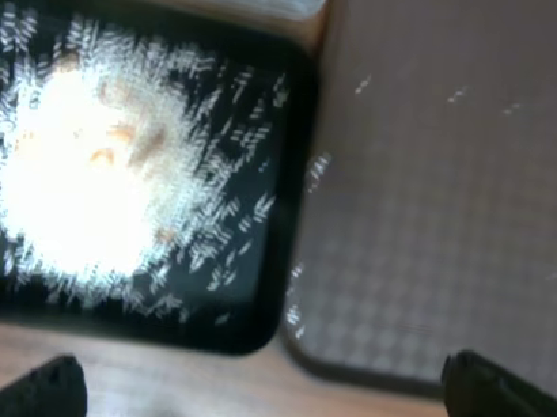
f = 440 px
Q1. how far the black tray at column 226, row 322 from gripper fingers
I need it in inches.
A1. Around 7.2 inches to the black tray at column 226, row 322.

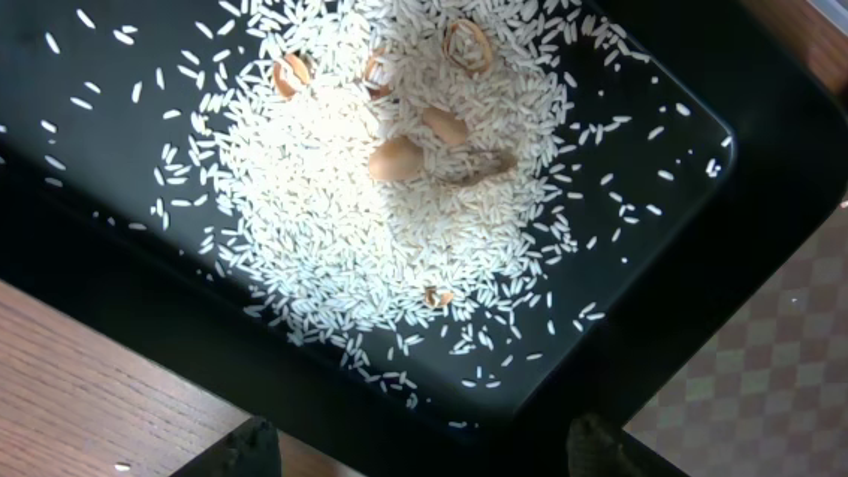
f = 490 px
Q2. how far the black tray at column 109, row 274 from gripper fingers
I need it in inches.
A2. Around 5.3 inches to the black tray.

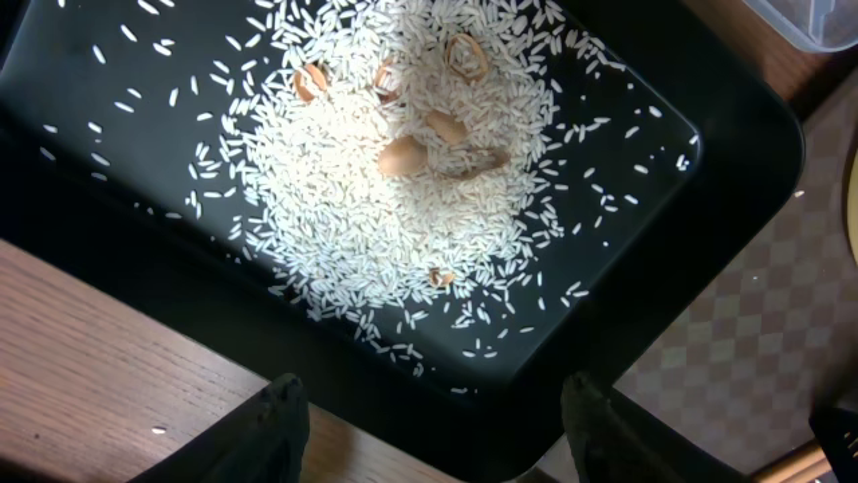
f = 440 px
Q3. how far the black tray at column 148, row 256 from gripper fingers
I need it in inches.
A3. Around 5.4 inches to the black tray.

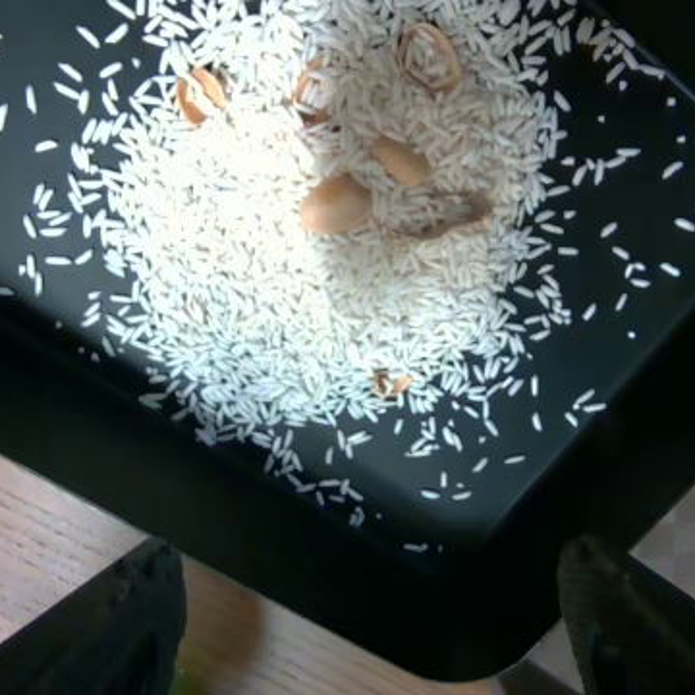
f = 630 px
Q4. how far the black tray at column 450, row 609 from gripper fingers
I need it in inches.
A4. Around 5.0 inches to the black tray.

